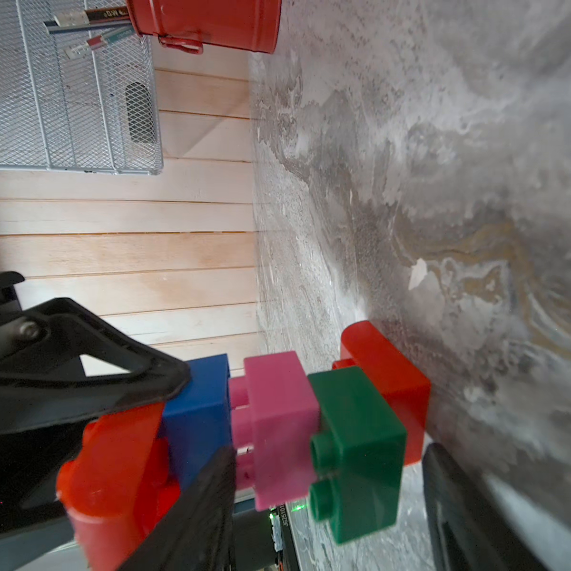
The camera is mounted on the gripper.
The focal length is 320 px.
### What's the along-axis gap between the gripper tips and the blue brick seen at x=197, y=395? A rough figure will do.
13 mm

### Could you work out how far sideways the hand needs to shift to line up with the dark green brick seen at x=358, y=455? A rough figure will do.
right: 5 mm

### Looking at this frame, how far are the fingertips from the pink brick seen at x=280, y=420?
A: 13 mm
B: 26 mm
B

